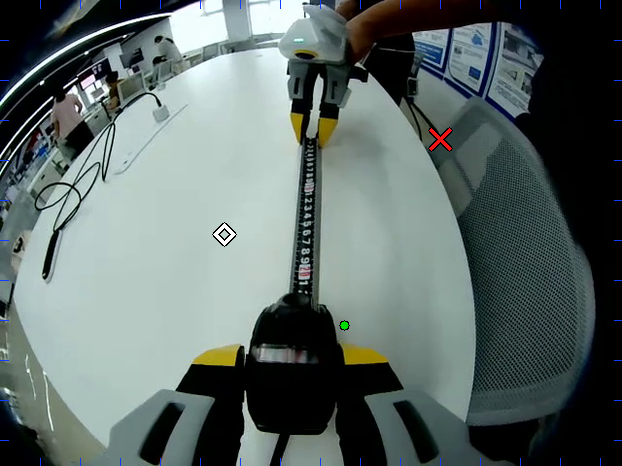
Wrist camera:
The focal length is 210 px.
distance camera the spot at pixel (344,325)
16.5 cm
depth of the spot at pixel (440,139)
26.4 cm
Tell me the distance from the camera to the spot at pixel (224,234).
21.1 cm
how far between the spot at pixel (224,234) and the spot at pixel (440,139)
38.6 cm
